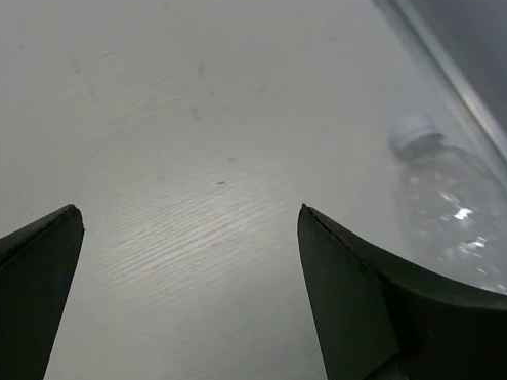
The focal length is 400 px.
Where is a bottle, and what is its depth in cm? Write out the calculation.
Position in the image: (466, 231)
Edges: (405, 229), (506, 193)
Span in the image = sqrt((506 - 405)^2 + (229 - 193)^2) = 107 px
Physical span ≈ 8.0 cm
Distance = focal length * physical span / span in the image = 400 * 8.0 / 107 = 29.9 cm
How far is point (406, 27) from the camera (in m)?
0.348
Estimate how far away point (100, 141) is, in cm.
36.8
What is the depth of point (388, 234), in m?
0.304
